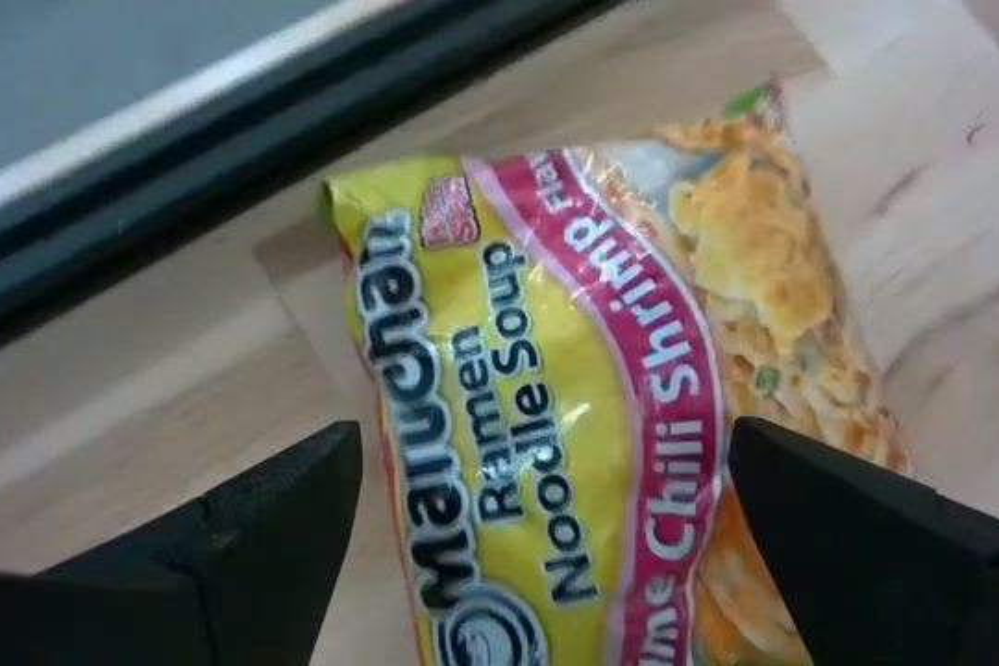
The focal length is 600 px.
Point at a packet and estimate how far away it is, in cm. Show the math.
Pixel: (596, 295)
Opposite edges: (383, 458), (865, 355)
Size in the image = √((865 − 383)² + (458 − 355)²) = 493 px
Real size ≈ 9.7 cm
Distance from the camera = focal length × real size / size in the image = 600 × 9.7 / 493 = 11.8 cm
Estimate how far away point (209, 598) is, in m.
0.060
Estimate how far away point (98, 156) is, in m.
0.136
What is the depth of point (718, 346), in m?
0.112
